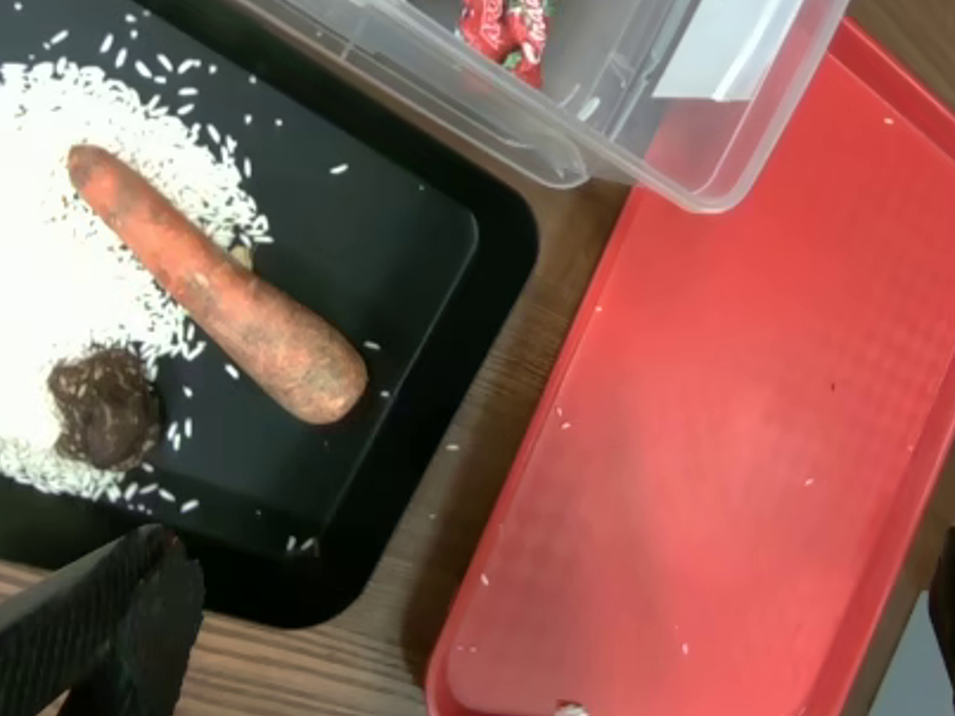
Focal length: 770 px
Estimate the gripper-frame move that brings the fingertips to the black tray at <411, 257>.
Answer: Left: 6.4 cm, down: 5.6 cm and forward: 22.5 cm
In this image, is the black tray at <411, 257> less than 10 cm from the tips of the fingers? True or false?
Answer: False
